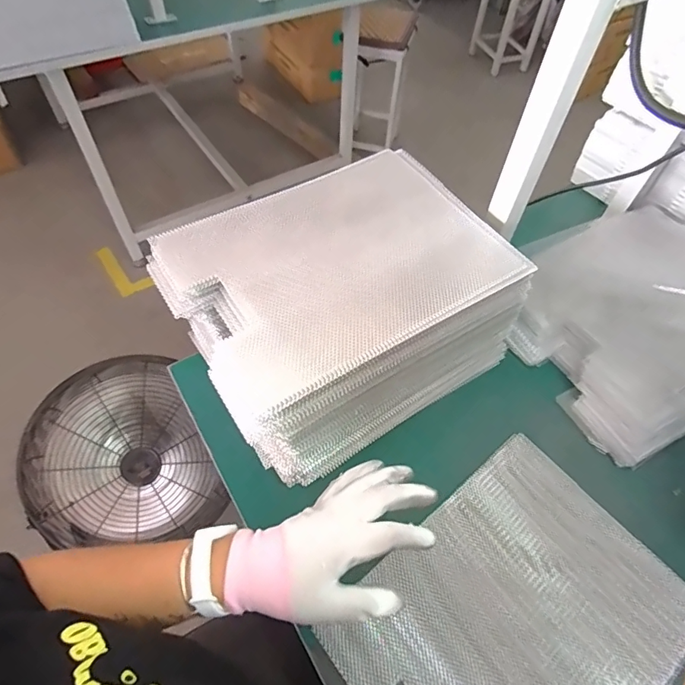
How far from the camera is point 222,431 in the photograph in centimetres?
111.6

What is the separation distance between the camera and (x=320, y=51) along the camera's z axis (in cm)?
213.8

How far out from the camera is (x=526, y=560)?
1.615 feet

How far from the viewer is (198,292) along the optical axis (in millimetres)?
477

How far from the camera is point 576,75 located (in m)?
0.43

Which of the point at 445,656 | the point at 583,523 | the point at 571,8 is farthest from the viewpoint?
the point at 583,523

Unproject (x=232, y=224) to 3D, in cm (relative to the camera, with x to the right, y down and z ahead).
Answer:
(-11.9, -12.8, 49.8)

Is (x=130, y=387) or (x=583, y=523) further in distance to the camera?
(x=130, y=387)

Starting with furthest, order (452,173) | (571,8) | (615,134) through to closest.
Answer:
(452,173) → (615,134) → (571,8)

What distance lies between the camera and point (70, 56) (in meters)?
1.13

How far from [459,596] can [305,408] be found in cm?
26.0

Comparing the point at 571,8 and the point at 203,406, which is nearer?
the point at 571,8

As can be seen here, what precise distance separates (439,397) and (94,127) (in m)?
2.25

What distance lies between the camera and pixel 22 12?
3.357ft

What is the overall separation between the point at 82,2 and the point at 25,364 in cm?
135.7

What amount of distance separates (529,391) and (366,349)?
0.30 meters

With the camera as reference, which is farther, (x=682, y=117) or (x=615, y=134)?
(x=615, y=134)

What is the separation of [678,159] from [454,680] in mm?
761

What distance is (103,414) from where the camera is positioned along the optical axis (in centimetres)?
98.6

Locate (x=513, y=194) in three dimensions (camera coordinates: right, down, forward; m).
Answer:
(0.197, -0.170, 0.532)

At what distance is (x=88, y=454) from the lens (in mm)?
953

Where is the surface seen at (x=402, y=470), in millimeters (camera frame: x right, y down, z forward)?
(54, 116, 417)

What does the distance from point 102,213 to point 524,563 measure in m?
2.07
